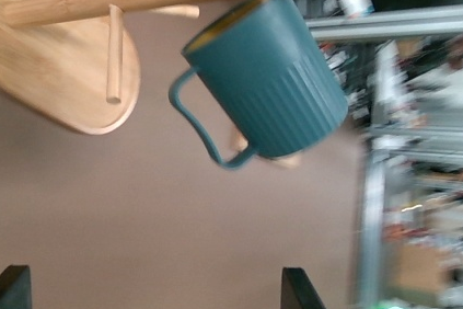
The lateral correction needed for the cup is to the right.
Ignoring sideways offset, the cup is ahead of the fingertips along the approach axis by 9.7 cm.
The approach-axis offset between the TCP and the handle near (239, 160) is 13.6 cm.
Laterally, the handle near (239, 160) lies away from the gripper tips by 4.8 cm to the right.
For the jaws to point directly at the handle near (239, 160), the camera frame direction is up.
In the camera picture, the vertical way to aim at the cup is up.
